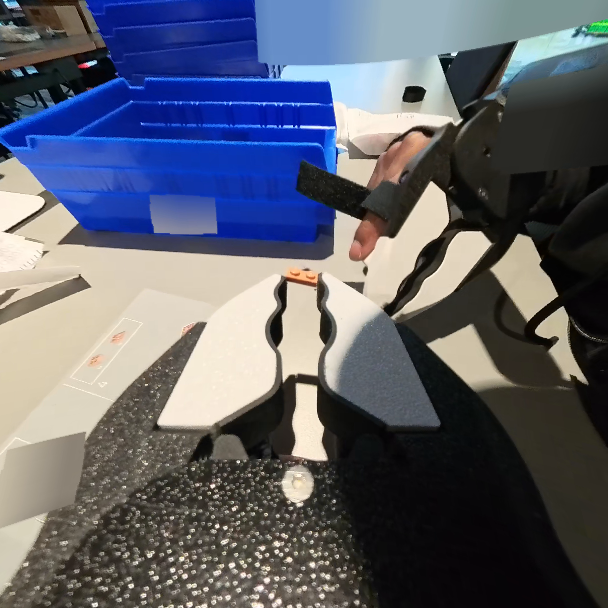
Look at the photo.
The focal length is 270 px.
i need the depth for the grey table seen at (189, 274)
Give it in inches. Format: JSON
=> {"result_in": 10.3}
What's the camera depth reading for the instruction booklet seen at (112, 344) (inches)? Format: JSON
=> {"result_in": 8.2}
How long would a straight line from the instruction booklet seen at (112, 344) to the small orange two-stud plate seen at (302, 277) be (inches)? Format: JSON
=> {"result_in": 6.7}
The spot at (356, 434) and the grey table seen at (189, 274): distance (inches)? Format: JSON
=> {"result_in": 9.3}
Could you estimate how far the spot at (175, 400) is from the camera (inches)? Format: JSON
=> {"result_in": 2.7}
